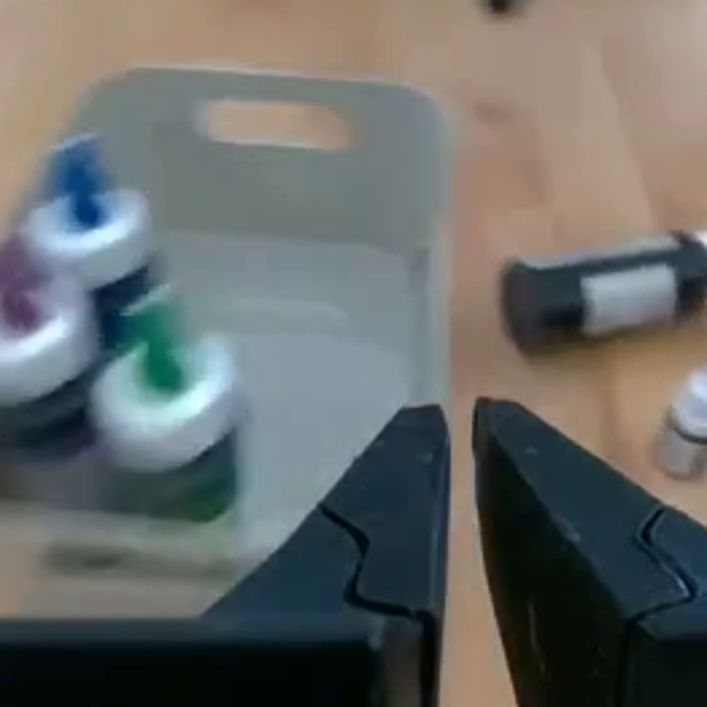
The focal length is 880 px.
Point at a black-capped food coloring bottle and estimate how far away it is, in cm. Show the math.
Position in the image: (600, 292)
Edges: (633, 245), (647, 325)
Size in the image = √((647 - 633)² + (325 - 245)²) = 81 px
Actual size ≈ 3.2 cm
Depth = focal length · actual size / size in the image = 880 · 3.2 / 81 = 34.8 cm
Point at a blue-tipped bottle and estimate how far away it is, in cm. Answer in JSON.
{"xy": [85, 230], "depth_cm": 24.0}
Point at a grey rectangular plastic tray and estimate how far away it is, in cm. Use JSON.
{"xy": [300, 230], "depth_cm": 38.0}
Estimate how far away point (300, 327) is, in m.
0.351
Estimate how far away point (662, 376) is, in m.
0.342
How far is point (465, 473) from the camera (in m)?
0.306
